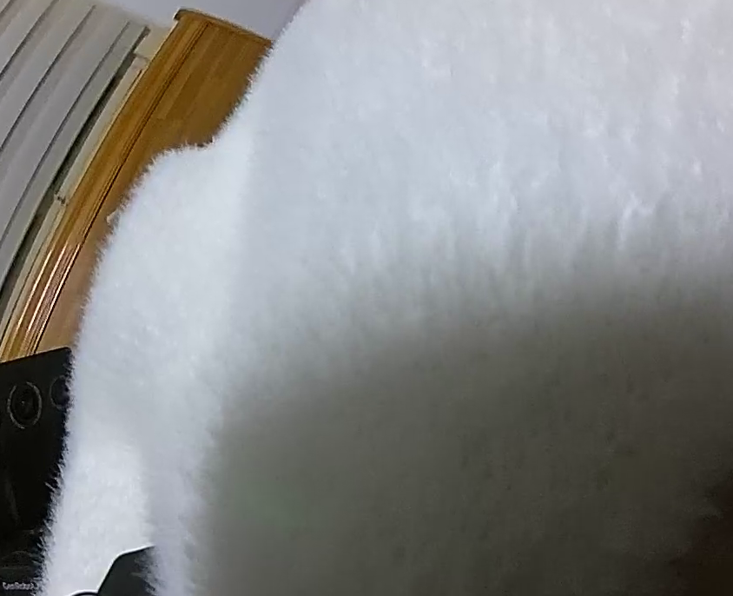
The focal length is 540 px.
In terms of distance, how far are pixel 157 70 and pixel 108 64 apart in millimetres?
161

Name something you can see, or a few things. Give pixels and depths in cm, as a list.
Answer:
- wooden door (152, 138): 128.8 cm

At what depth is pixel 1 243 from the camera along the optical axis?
1152 millimetres

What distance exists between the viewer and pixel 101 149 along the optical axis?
1236 millimetres

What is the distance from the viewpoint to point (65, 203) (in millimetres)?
1257

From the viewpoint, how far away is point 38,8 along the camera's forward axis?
1160mm

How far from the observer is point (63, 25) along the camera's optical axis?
1212 mm

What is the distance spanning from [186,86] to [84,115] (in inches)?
11.54

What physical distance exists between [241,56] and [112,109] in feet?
1.28

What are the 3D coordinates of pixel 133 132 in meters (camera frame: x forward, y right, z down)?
(1.270, -0.595, -0.452)

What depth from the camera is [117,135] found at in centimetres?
125.4

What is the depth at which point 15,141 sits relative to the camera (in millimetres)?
1162

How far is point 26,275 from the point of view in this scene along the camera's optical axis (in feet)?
3.94

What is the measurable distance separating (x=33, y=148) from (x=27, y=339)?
51.7cm

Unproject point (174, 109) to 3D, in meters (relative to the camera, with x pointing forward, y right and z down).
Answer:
(1.315, -0.498, -0.521)
